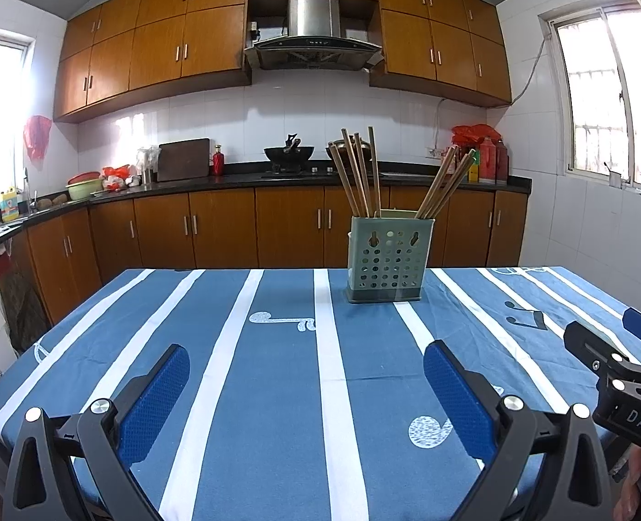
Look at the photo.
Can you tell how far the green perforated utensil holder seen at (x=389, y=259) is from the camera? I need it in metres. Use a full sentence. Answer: The estimated depth of the green perforated utensil holder seen at (x=389, y=259) from the camera is 0.43 m.
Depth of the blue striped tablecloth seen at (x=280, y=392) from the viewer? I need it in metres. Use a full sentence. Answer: From the viewpoint of this photo, the blue striped tablecloth seen at (x=280, y=392) is 0.26 m away.
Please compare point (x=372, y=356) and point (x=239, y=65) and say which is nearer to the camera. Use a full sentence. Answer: Of point (x=372, y=356) and point (x=239, y=65), the one in front from the camera's view is point (x=372, y=356).
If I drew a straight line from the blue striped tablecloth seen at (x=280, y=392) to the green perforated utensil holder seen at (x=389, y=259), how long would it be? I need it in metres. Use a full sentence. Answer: Taking depth into account, the blue striped tablecloth seen at (x=280, y=392) and the green perforated utensil holder seen at (x=389, y=259) are 0.26 m apart.
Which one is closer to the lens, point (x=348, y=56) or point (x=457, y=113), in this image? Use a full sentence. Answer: Of point (x=348, y=56) and point (x=457, y=113), nearest the camera position is point (x=348, y=56).
